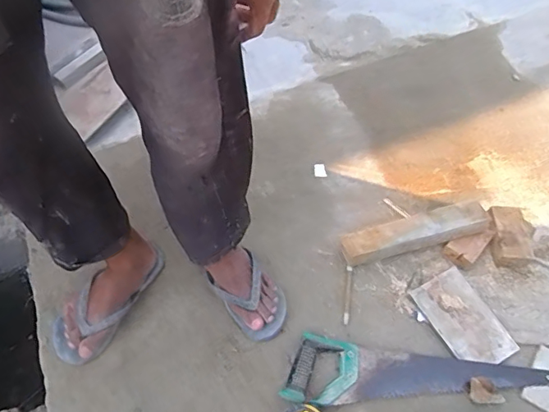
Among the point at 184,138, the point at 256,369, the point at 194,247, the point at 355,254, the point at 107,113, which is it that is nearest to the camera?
the point at 184,138

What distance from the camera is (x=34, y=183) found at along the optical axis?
0.589 metres

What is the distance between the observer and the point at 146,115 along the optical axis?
550 mm

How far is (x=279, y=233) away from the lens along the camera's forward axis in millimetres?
974

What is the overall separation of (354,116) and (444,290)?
0.431m

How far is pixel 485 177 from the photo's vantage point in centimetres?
108.4

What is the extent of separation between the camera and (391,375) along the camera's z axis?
2.813ft

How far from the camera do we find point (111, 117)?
1.087 meters

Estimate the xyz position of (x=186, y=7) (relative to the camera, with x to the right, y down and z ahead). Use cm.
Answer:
(-8.1, -17.9, 45.6)

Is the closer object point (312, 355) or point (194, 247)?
point (194, 247)

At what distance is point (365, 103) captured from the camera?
1173 millimetres

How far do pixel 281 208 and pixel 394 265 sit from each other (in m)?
0.240

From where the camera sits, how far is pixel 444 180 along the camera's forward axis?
42.06 inches

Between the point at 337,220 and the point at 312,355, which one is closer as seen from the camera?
the point at 312,355

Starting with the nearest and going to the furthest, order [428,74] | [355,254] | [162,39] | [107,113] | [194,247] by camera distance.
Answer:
[162,39]
[194,247]
[355,254]
[107,113]
[428,74]

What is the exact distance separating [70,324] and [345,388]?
47.4 cm

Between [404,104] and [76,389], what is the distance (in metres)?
0.920

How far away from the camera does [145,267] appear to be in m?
0.843

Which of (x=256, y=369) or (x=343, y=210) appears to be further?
(x=343, y=210)

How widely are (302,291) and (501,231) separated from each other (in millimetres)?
388

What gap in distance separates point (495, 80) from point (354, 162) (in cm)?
42.7

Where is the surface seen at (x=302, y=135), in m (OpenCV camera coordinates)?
(0.055, -0.148, 1.087)

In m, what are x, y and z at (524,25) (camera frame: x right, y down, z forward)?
(0.612, -0.445, 1.350)
